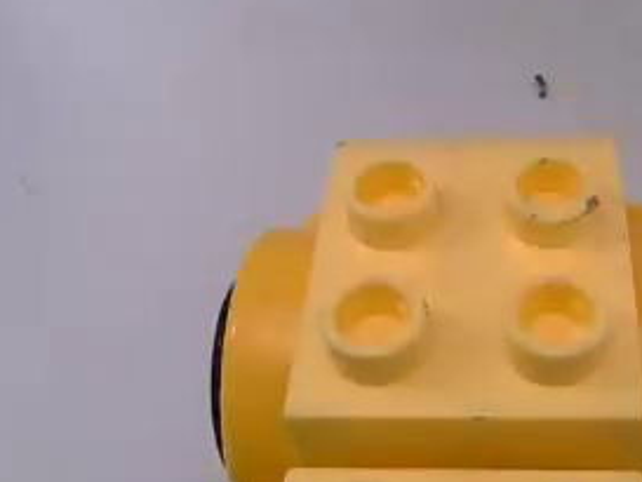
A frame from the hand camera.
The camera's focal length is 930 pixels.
**So how far away from us is the surface at (x=330, y=99) in this picture in meters?**
0.172

**whether the surface at (x=83, y=222) is farther from the viewer than the surface at (x=328, y=393)**
yes

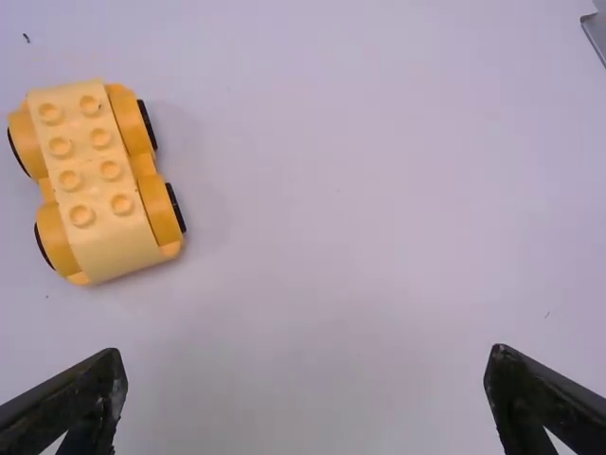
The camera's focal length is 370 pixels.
**So how far away from us is the surface at (x=142, y=219) in this picture in meters?**
0.158

**whether the surface at (x=72, y=425) is farther from the viewer than the surface at (x=258, y=271)**
no

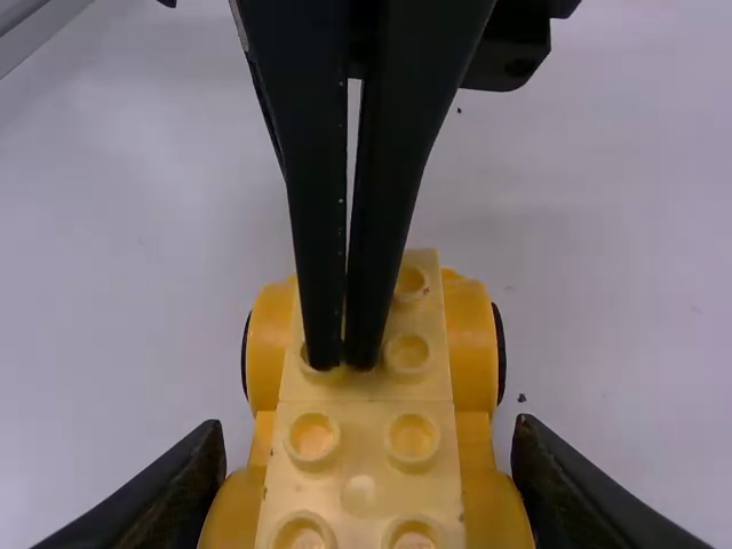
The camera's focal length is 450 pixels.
**So how far away from us is the surface at (x=419, y=399) in this picture in meters?**
0.077

**whether the surface at (x=364, y=404) is farther from the viewer than the surface at (x=597, y=391)**
no

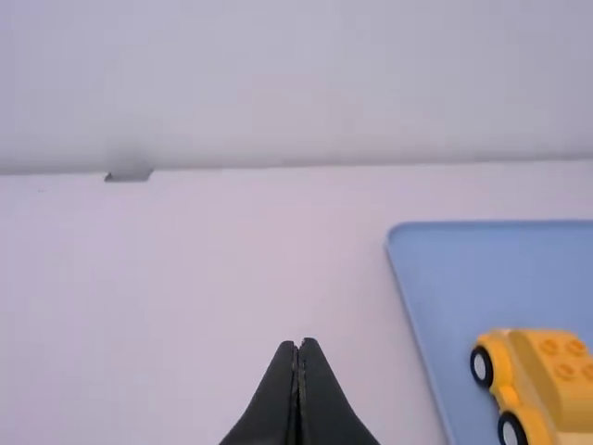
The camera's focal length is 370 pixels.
**So how far away from us is the surface at (x=542, y=209) in this picture in meters?**
0.453

**whether the surface at (x=273, y=319) is farther from the viewer than the surface at (x=149, y=107)**
no

